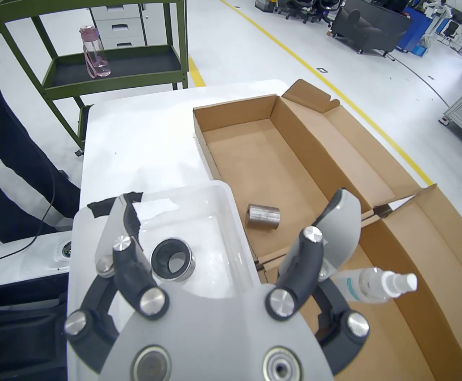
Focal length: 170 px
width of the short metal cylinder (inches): 1.6
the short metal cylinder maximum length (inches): 2.2
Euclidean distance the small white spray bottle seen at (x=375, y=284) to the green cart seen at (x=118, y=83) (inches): 41.1
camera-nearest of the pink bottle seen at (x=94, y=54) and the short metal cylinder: short metal cylinder
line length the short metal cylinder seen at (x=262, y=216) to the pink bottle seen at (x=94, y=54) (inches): 41.9
